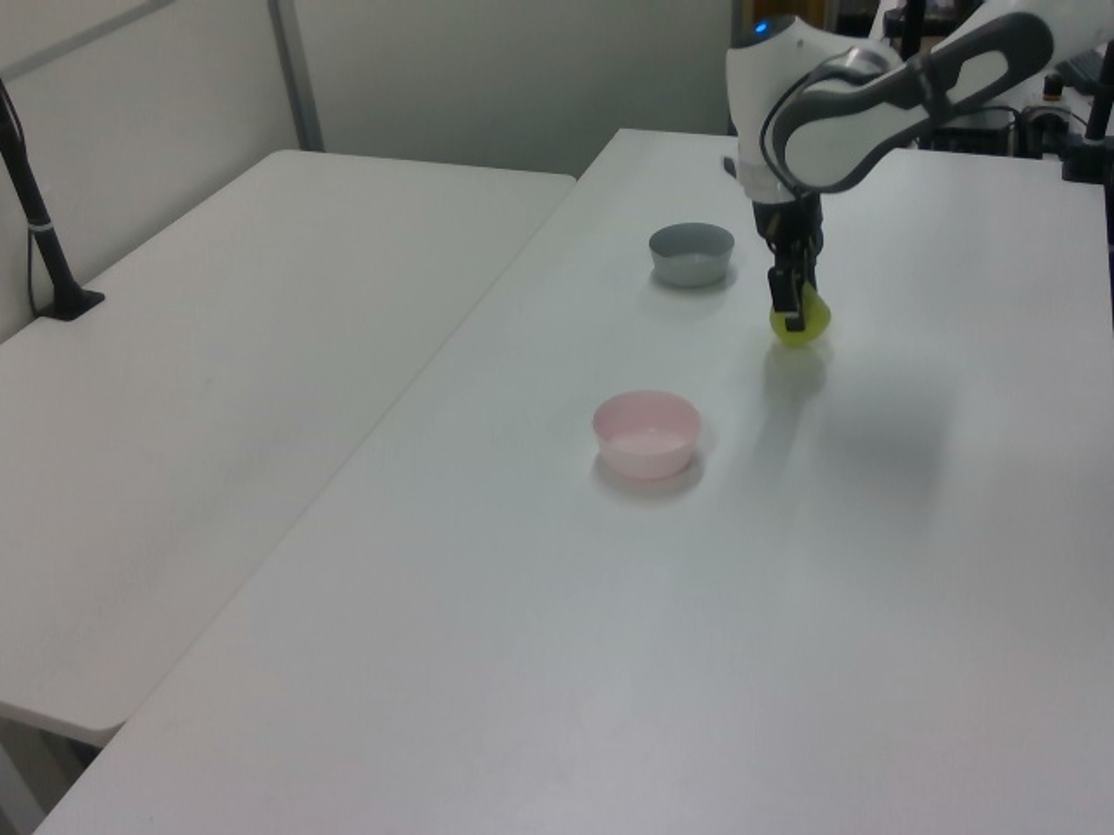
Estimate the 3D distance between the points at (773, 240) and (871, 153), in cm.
22.2
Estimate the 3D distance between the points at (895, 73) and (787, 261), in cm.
28.6
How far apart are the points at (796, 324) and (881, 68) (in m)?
0.317
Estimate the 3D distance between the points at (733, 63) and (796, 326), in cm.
32.3
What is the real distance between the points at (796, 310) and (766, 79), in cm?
27.0
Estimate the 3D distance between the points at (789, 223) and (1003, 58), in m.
0.316
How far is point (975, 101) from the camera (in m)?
0.926
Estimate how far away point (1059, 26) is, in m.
0.882
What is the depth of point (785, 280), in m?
1.189
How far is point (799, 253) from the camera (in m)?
1.213
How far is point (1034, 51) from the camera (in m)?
0.887
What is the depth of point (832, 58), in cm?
104.8
